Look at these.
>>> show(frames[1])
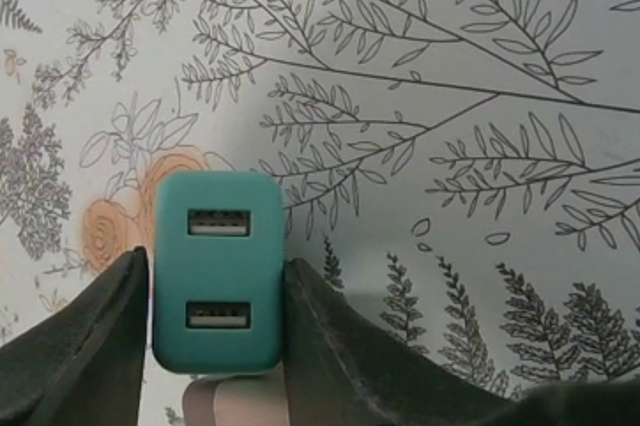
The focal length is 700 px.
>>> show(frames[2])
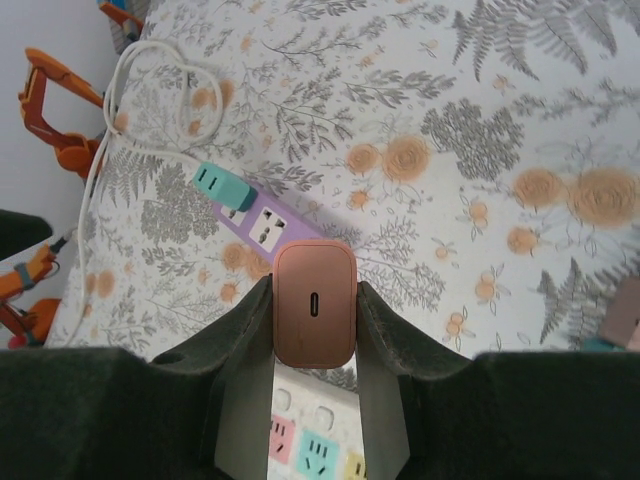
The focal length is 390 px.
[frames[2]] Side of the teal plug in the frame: left.
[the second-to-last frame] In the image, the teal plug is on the left.
